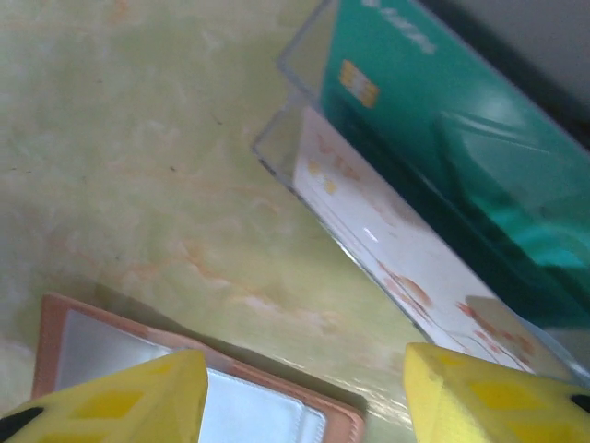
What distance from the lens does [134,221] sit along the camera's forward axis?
17.0 cm

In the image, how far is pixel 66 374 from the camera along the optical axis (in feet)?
0.626

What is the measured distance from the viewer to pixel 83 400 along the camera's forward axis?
67mm

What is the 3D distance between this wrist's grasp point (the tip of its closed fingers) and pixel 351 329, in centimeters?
5.2

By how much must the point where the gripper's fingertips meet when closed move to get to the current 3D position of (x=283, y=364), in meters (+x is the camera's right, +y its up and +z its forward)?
(-0.008, -0.023, 0.058)

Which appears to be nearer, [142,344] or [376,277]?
[376,277]

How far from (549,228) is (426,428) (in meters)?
0.050

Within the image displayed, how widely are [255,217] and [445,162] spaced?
89 millimetres

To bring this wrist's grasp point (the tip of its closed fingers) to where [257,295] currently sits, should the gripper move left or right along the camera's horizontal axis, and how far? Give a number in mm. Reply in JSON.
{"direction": "left", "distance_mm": 19}

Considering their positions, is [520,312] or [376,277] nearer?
[520,312]

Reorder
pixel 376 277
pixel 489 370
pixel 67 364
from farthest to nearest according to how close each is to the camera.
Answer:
pixel 67 364
pixel 376 277
pixel 489 370

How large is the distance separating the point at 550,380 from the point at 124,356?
0.580 ft

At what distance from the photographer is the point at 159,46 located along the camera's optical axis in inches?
6.27

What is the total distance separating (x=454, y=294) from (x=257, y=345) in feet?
0.298

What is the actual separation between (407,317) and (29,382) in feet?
0.695

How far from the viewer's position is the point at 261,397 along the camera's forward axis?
0.153 m

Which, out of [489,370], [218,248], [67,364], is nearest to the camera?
[489,370]

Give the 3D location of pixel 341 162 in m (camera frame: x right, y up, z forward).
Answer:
(0.012, 0.016, 0.095)

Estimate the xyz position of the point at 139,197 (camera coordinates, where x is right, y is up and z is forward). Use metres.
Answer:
(-0.074, 0.011, 0.168)

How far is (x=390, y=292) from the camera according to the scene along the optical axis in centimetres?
13.2

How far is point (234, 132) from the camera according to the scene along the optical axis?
151 mm

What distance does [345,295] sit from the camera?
140 mm

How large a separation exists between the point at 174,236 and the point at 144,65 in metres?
0.080

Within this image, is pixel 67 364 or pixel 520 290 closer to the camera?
pixel 520 290

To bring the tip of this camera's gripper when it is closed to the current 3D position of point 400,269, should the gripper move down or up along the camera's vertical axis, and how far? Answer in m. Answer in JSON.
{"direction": "up", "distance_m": 0.022}

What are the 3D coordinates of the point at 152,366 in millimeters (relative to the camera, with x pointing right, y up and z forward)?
(-32, -32, 80)

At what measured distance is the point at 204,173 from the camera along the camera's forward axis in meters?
0.156
